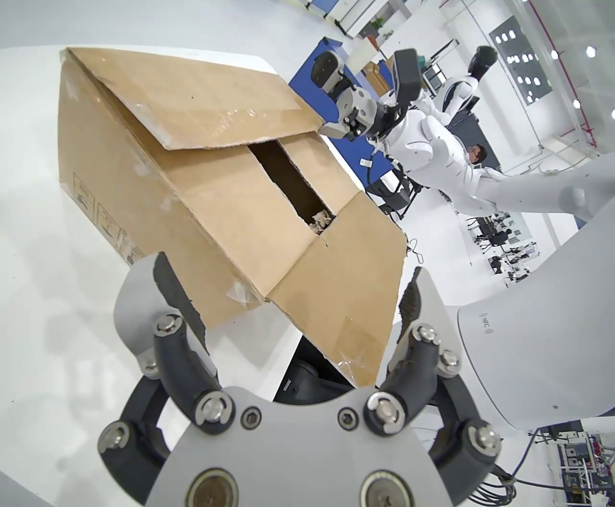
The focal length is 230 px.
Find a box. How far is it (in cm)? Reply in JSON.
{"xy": [208, 164], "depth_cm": 18.9}
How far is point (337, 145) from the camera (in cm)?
111.2
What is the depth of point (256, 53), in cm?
221.8
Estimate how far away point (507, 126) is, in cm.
648.2
